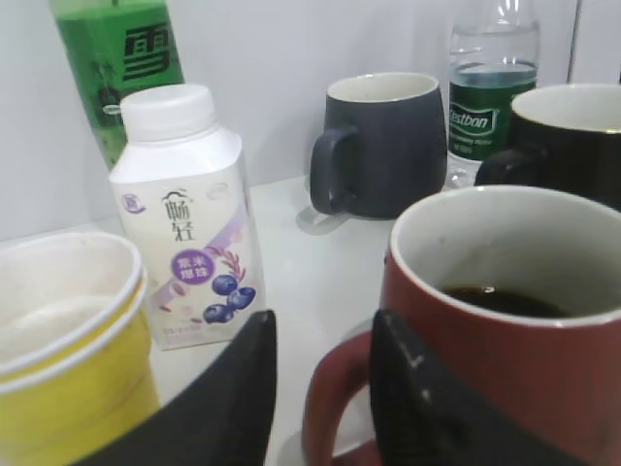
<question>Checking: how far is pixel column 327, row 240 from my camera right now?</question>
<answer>274 millimeters</answer>
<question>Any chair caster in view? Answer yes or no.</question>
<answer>no</answer>
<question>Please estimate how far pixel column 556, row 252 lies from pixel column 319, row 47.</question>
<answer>253 millimeters</answer>
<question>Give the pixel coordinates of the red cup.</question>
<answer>column 504, row 319</answer>
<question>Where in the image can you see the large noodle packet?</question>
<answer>not in view</answer>
